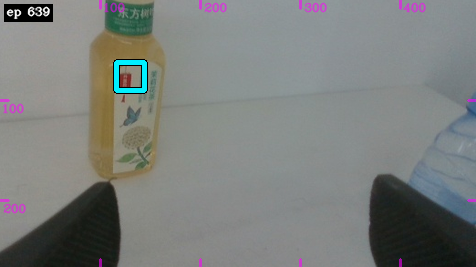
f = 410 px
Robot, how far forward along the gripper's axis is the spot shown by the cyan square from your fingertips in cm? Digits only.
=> 24.7
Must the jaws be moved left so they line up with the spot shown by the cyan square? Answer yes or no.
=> yes
